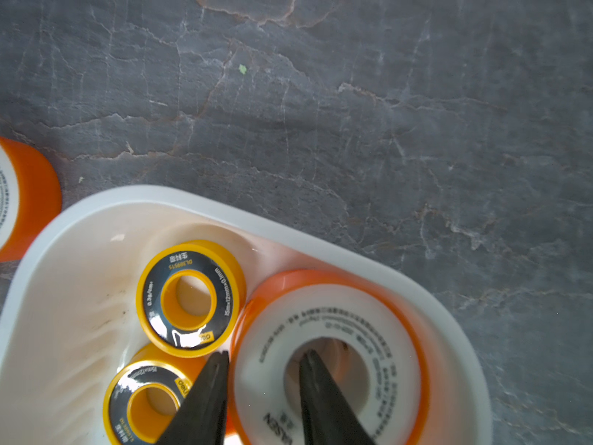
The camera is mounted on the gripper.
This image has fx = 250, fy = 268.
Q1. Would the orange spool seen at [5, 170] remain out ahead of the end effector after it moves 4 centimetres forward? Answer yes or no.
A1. yes

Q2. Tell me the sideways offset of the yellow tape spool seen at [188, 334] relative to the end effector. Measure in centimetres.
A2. 3.9 centimetres to the left

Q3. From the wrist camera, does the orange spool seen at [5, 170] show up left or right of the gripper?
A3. left

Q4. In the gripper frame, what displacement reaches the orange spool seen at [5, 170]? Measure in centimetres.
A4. 13.7 centimetres to the left / 5.1 centimetres up / 6.5 centimetres forward

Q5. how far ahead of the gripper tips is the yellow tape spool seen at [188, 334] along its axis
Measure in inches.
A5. 1.1 inches

